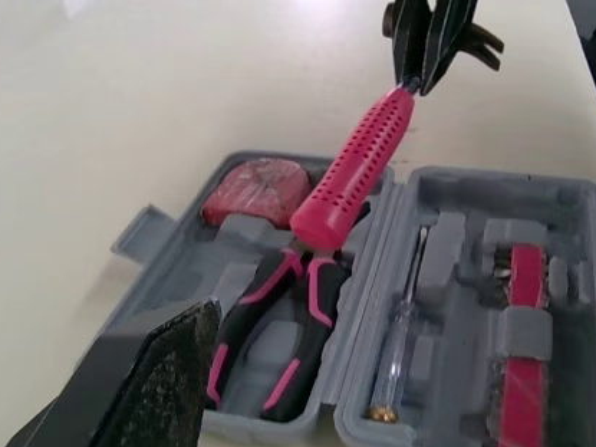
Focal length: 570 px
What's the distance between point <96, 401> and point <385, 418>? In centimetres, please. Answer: 18.3 cm
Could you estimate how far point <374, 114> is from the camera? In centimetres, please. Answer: 26.2 cm
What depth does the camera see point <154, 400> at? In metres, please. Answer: 0.073 m
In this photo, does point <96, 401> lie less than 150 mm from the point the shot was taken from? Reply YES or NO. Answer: YES
